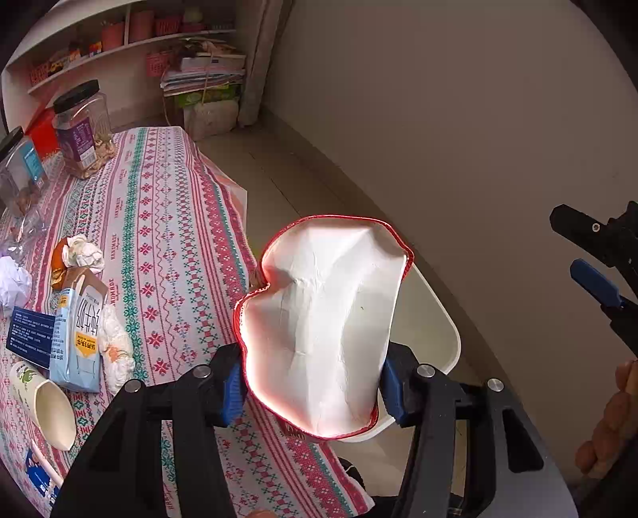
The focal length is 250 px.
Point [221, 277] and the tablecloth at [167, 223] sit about five inches from each other.
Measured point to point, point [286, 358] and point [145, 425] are two inches apart.
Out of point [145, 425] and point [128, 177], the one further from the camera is point [128, 177].
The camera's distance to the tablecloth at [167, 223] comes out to eleven inches.
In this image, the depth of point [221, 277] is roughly ten inches.
